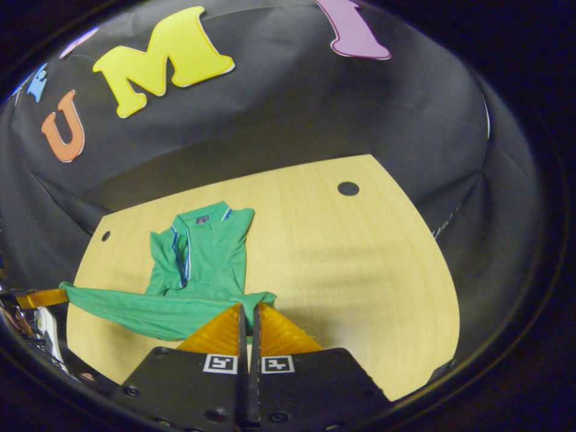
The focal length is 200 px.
is pixel (354, 252) closer than 30 inches to the camera
Answer yes or no. Answer: yes
What depth would a depth sensor at the camera report for the table located at (359, 270), in inches? Answer: 12.7 inches
Is pixel (110, 185) nearer to the point the photo was taken from than the shirt located at (197, 264)? Answer yes or no. Answer: no
closer to camera: pixel (320, 132) or pixel (328, 317)? Answer: pixel (328, 317)
Pixel (253, 135) is how far from the camera, in inches? Answer: 17.2 inches
What's the z-distance of pixel (402, 183) from the camera, in inches? Answer: 21.7 inches
Compute the norm of the vector from the shirt located at (197, 264) to the table located at (359, 270). (Unit: inches) Answer: 12.7 inches
Give me the range from the camera to pixel (106, 158). (Unit: inches) Answer: 14.7 inches
